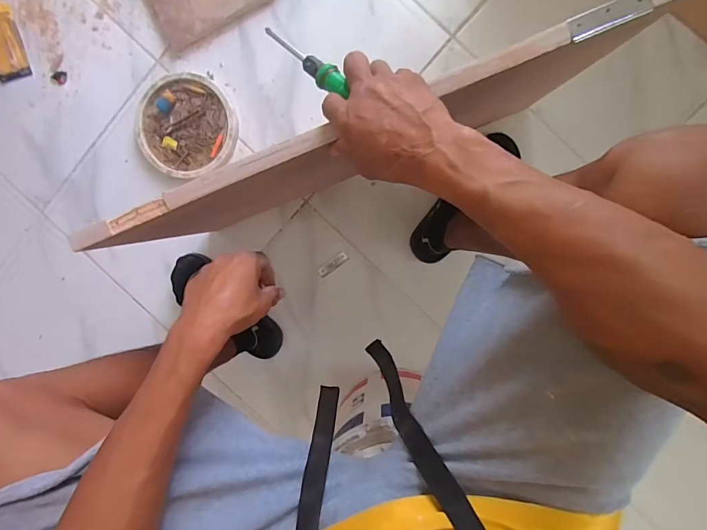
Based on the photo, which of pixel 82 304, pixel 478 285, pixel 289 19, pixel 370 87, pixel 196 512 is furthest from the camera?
pixel 82 304

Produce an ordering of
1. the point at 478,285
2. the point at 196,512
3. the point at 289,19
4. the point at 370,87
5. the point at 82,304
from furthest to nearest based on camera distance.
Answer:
the point at 82,304
the point at 289,19
the point at 478,285
the point at 196,512
the point at 370,87

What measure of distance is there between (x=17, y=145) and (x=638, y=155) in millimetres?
1000

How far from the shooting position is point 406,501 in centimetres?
35.5

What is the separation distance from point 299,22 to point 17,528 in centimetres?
78.5

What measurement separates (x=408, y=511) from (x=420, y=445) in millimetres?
57

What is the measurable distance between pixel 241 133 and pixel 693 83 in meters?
0.786

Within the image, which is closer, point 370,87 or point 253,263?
point 370,87

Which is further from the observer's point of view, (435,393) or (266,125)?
(266,125)

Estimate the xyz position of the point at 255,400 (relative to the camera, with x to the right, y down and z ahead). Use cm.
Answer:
(-19.4, 26.6, 77.7)

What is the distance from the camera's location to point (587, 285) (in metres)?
0.251

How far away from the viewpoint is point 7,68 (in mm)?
751

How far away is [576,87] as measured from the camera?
0.690m

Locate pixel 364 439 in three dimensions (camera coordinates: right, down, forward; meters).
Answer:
(0.013, 0.226, 0.517)

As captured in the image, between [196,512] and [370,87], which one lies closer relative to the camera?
[370,87]

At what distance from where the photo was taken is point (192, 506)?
1.167 feet

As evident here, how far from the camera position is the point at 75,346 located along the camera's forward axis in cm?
84.1

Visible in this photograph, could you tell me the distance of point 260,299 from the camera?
0.395m

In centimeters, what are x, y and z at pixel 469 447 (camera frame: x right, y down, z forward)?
(10.0, 15.9, 35.5)

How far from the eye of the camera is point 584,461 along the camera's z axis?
31.8cm

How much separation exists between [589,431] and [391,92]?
298mm

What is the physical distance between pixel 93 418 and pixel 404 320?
53.0 centimetres
